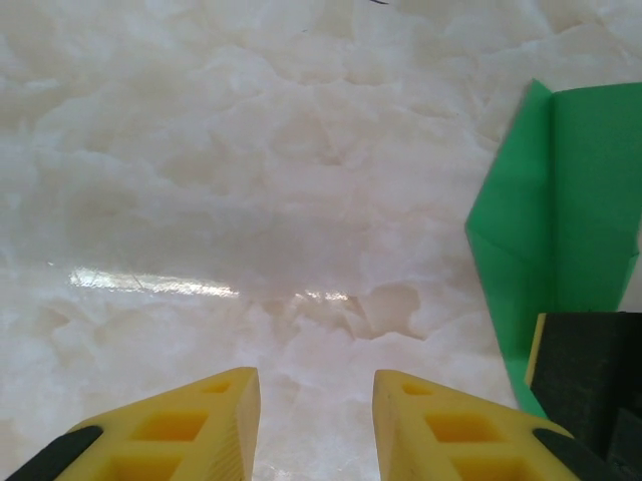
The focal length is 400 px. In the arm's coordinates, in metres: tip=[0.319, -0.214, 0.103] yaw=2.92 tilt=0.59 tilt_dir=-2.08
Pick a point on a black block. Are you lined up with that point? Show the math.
Black block: at (587, 377)
Spot straight below the gripper: (279, 337)
Offset right in the image ≈ 0.089 m
Offset up in the image ≈ -0.004 m
Image right, in the arm's axes = (cos(yaw), sin(yaw)) = (cos(2.92), sin(2.92)) = (-0.976, 0.220)
Image up, in the arm's axes = (-sin(yaw), cos(yaw)) = (-0.220, -0.976)
Move = offset right · image right + offset up · image up = 0.089 · (-0.976, 0.220) + (-0.004) · (-0.220, -0.976) = (-0.086, 0.023) m
Target = tip + move = (0.319, -0.214) + (-0.086, 0.023) = (0.233, -0.191) m
Length of the move = √((-0.086)² + 0.023²) = 0.089 m
Lined up (within 0.02 m)? 0.089 ≥ 0.02, so no
